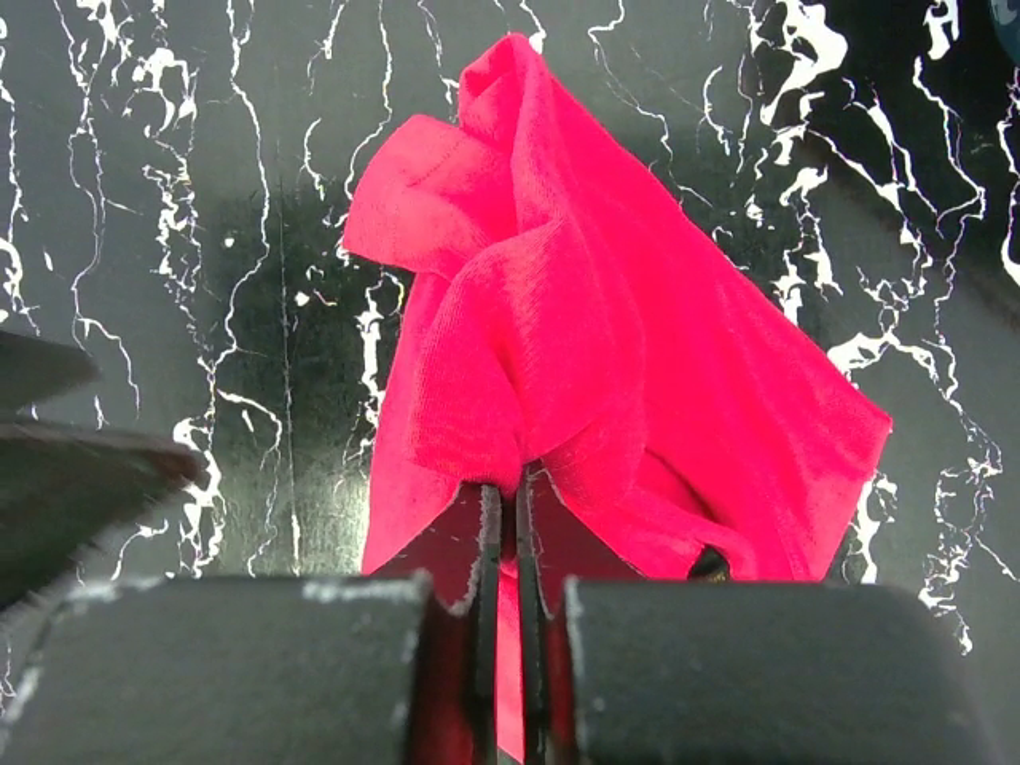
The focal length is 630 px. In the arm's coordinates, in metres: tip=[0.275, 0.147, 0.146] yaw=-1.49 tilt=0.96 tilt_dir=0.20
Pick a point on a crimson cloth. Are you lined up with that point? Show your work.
Crimson cloth: at (582, 335)
Going straight down, the gripper lands at: (563, 454)
Gap right in the picture ≈ 0.019 m
Gap up in the picture ≈ 0.032 m
Picture right, in the arm's axes = (cos(yaw), sin(yaw)) = (cos(-1.49), sin(-1.49)) = (0.081, -0.997)
Picture up, in the arm's axes = (-sin(yaw), cos(yaw)) = (0.997, 0.081)
Move = gap right × picture right + gap up × picture up = 0.019 × (0.081, -0.997) + 0.032 × (0.997, 0.081) = (0.033, -0.016) m
Target = tip + move = (0.275, 0.147) + (0.033, -0.016) = (0.308, 0.131) m
Distance to move = √(0.033² + (-0.016)²) = 0.037 m
Lined up (within 0.02 m)? 0.037 ≥ 0.02, so no
